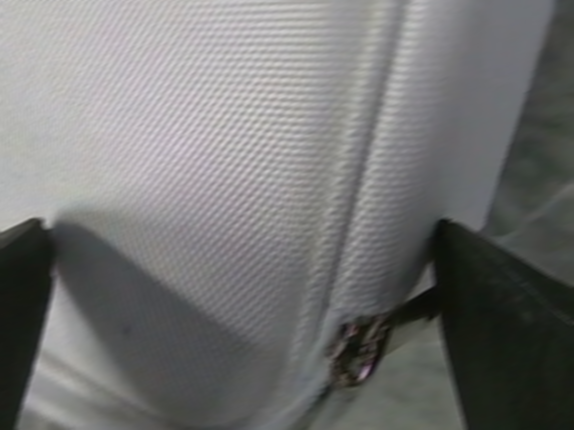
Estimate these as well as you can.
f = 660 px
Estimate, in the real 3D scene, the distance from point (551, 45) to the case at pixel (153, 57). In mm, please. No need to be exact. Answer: 109mm
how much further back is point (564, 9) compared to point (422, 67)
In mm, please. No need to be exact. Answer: 60mm
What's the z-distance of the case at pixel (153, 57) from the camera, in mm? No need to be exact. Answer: 127mm
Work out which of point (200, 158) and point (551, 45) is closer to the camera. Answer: Point (200, 158)
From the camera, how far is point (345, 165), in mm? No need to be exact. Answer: 116mm
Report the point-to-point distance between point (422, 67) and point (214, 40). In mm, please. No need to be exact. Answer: 39mm
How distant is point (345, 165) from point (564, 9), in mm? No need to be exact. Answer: 95mm
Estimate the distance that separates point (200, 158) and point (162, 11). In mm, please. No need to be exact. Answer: 30mm
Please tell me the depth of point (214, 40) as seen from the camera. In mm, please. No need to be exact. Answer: 120mm
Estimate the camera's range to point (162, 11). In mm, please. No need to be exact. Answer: 124mm
